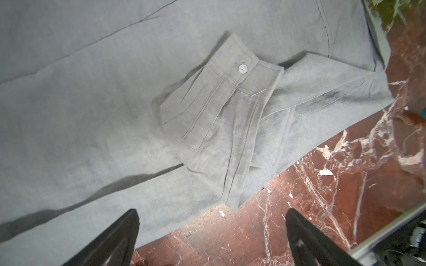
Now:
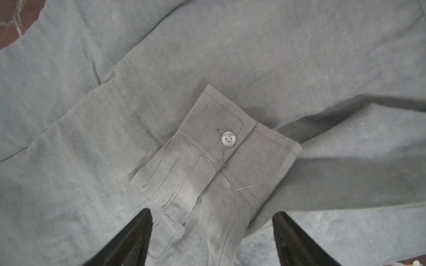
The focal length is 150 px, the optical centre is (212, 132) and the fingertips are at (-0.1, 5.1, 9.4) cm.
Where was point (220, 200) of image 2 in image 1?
[240, 105]
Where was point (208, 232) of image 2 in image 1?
[233, 126]
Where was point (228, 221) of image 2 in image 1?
[250, 111]
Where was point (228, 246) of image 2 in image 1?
[252, 124]
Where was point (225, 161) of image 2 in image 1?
[240, 83]
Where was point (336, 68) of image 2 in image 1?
[291, 36]
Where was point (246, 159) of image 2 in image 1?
[254, 80]
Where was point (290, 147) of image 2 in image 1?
[280, 69]
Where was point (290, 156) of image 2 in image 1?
[280, 74]
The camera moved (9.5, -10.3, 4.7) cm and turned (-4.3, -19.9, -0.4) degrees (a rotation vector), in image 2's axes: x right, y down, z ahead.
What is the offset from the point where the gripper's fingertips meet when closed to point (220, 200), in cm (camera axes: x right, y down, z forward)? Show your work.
Match in image 1: (240, 105)
Lens distortion: small
Without the rotation = (240, 105) rotated by (4.3, 19.9, 0.4) degrees = (302, 89)
Disparity in y = 89 - 200 = -111 px
Pixels from centre = 89 - 132 = -43 px
Depth = (focal length · move down - pixels from centre · move ahead) / disparity = (150 · (-10.3) - (-43) · 4.7) / (-111) = (-1545 - (-202.1)) / (-111) = -1342.9 / (-111) = 12.1 cm
Right of the camera ≈ 0.6 cm
Down from the camera ≈ 5.1 cm
Offset = (right, down, depth) - fingertips = (0.6, 5.1, 12.1) - (-0.1, 5.1, 9.4) = (0.7, 0.0, 2.7) cm
Would the fingertips close on that exact spot? no
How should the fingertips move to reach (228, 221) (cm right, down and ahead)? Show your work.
Match in image 1: (250, 111)
Lens distortion: small
Without the rotation = (250, 111) rotated by (4.3, 19.9, 0.4) degrees = (315, 95)
Disparity in y = 95 - 221 = -126 px
Pixels from centre = 95 - 132 = -37 px
Depth = (focal length · move down - pixels from centre · move ahead) / disparity = (150 · (-10.3) - (-37) · 4.7) / (-126) = (-1545 - (-173.9)) / (-126) = -1371.1 / (-126) = 10.9 cm
Right of the camera ≈ 1.2 cm
Down from the camera ≈ 6.1 cm
Offset = (right, down, depth) - fingertips = (1.2, 6.1, 10.9) - (-0.1, 5.1, 9.4) = (1.3, 1.0, 1.5) cm
Would the fingertips close on that exact spot? maybe
